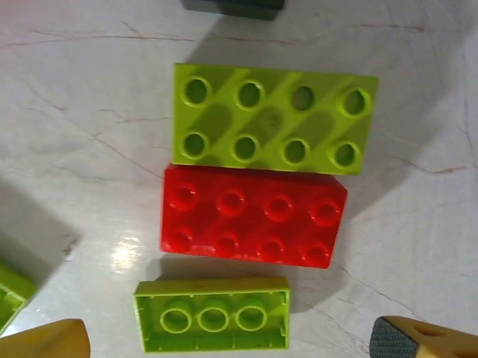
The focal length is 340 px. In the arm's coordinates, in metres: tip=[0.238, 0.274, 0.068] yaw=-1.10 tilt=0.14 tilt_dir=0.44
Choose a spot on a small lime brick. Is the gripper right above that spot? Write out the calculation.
Small lime brick: at (212, 315)
Spot straight below the gripper: (228, 250)
Offset right in the picture ≈ -0.008 m
Offset up in the picture ≈ -0.026 m
Picture right, in the arm's axes = (cos(yaw), sin(yaw)) = (cos(-1.10), sin(-1.10)) = (0.454, -0.891)
Picture up, in the arm's axes = (-sin(yaw), cos(yaw)) = (0.891, 0.454)
Move = offset right × picture right + offset up × picture up = -0.008 × (0.454, -0.891) + (-0.026) × (0.891, 0.454) = (-0.027, -0.005) m
Goal = tip + move = (0.238, 0.274) + (-0.027, -0.005) = (0.211, 0.269) m
Distance to move = √((-0.027)² + (-0.005)²) = 0.027 m
Lined up (within 0.02 m)? 0.027 ≥ 0.02, so no
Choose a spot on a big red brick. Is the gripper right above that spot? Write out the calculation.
Big red brick: at (253, 216)
Spot straight below the gripper: (228, 250)
Offset right in the picture ≈ 0.008 m
Offset up in the picture ≈ 0.023 m
Picture right, in the arm's axes = (cos(yaw), sin(yaw)) = (cos(-1.10), sin(-1.10)) = (0.454, -0.891)
Picture up, in the arm's axes = (-sin(yaw), cos(yaw)) = (0.891, 0.454)
Move = offset right × picture right + offset up × picture up = 0.008 × (0.454, -0.891) + 0.023 × (0.891, 0.454) = (0.024, 0.003) m
Goal = tip + move = (0.238, 0.274) + (0.024, 0.003) = (0.262, 0.277) m
Distance to move = √(0.024² + 0.003²) = 0.024 m
Lined up (within 0.02 m)? 0.024 ≥ 0.02, so no
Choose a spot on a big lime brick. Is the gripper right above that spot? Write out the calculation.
Big lime brick: at (274, 128)
Spot straight below the gripper: (228, 250)
Offset right in the picture ≈ 0.014 m
Offset up in the picture ≈ 0.052 m
Picture right, in the arm's axes = (cos(yaw), sin(yaw)) = (cos(-1.10), sin(-1.10)) = (0.454, -0.891)
Picture up, in the arm's axes = (-sin(yaw), cos(yaw)) = (0.891, 0.454)
Move = offset right × picture right + offset up × picture up = 0.014 × (0.454, -0.891) + 0.052 × (0.891, 0.454) = (0.053, 0.011) m
Goal = tip + move = (0.238, 0.274) + (0.053, 0.011) = (0.291, 0.285) m
Distance to move = √(0.053² + 0.011²) = 0.054 m
Lined up (within 0.02 m)? 0.054 ≥ 0.02, so no
